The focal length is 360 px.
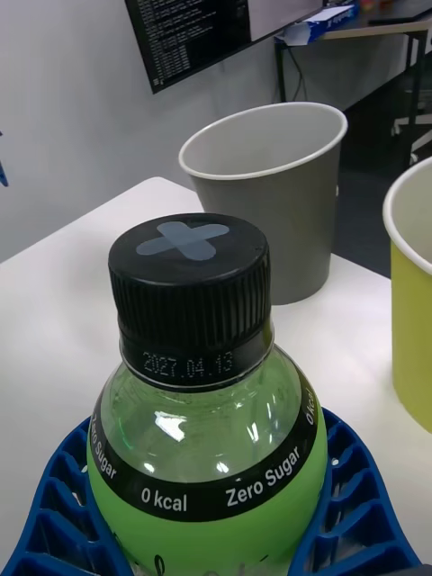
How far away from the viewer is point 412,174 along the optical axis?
0.297 metres

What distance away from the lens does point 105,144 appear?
5.674ft

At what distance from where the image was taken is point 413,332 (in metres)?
0.289

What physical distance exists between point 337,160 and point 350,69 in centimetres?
279.6

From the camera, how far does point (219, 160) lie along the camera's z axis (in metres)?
0.530

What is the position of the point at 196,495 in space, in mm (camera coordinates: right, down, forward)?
(-4, 51, 88)

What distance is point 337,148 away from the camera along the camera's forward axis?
38.8 cm

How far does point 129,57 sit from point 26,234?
37.69 inches

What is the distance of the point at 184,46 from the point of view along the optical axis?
4.690 feet

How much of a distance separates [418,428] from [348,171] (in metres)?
2.109

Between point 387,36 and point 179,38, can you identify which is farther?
point 387,36

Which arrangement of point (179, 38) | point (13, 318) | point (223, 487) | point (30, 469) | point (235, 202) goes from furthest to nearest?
point (179, 38)
point (13, 318)
point (30, 469)
point (235, 202)
point (223, 487)

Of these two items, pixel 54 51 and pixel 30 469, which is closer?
pixel 30 469

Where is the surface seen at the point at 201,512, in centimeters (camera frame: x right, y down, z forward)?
(-0.3, 5.5, 8.7)

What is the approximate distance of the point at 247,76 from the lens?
2.086 m

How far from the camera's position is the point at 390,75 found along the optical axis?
2.958 metres

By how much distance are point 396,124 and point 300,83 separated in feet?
2.339

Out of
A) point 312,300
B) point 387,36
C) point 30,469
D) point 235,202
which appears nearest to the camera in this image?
point 235,202

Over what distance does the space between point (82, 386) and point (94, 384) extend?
0.020 meters

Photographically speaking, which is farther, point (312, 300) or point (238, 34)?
point (238, 34)

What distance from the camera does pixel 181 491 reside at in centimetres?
8.9

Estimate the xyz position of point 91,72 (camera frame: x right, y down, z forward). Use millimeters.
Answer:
(-534, -966, 1546)

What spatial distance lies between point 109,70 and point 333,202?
5.159 feet
